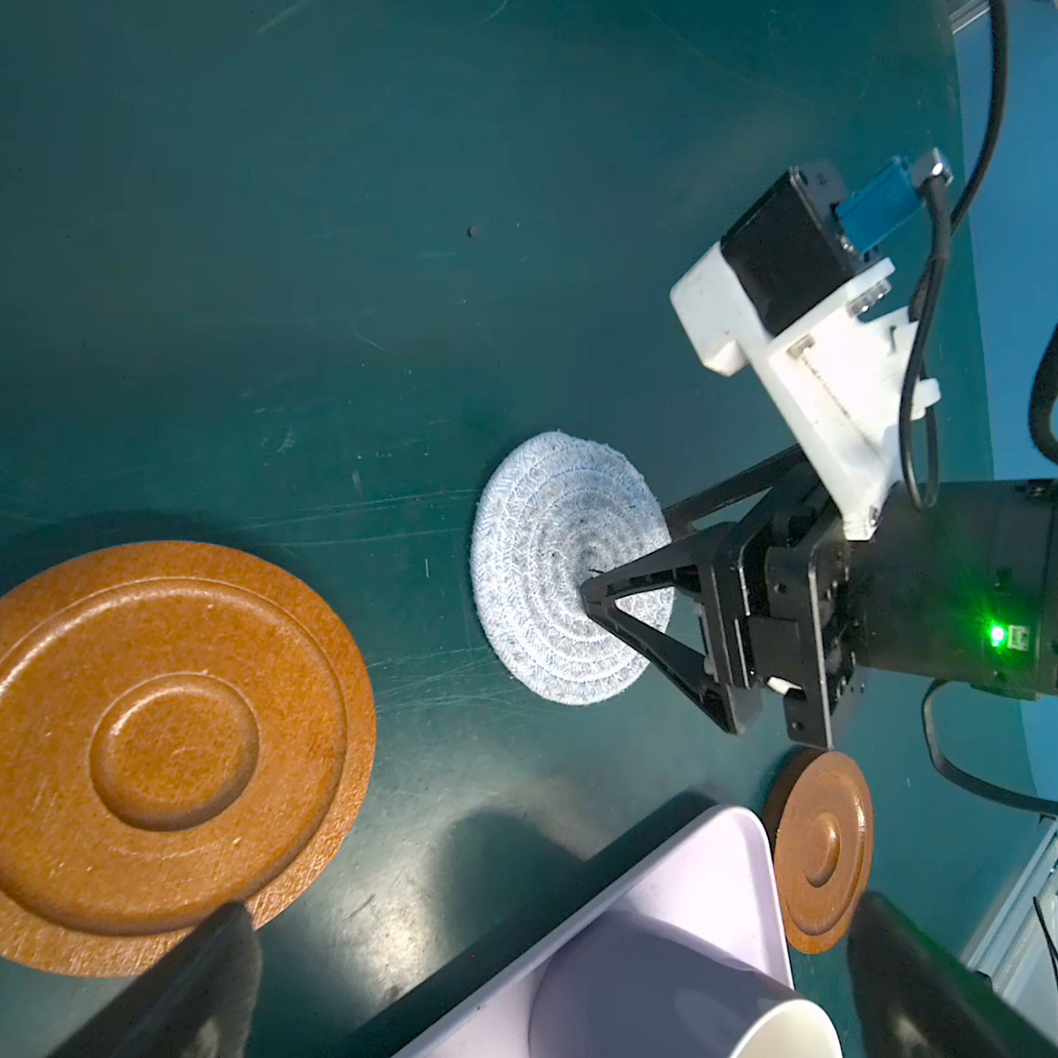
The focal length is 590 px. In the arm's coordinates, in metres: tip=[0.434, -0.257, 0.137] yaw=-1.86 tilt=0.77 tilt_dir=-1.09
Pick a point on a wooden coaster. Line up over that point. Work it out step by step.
Wooden coaster: at (134, 765)
Going straight down, the gripper lands at: (338, 759)
Error right in the picture: about -0.053 m
Error up in the picture: about 0.006 m
Picture right, in the arm's axes = (cos(yaw), sin(yaw)) = (cos(-1.86), sin(-1.86)) = (-0.285, -0.958)
Picture up, in the arm's axes = (-sin(yaw), cos(yaw)) = (0.958, -0.285)
Move = error right * picture right + error up * picture up = -0.053 * (-0.285, -0.958) + 0.006 * (0.958, -0.285) = (0.021, 0.049) m
Goal = tip + move = (0.434, -0.257) + (0.021, 0.049) = (0.455, -0.208) m
Length of the move = sqrt(0.021^2 + 0.049^2) = 0.053 m
Lined up before the move (within 0.02 m)? 0.053 >= 0.02, so no
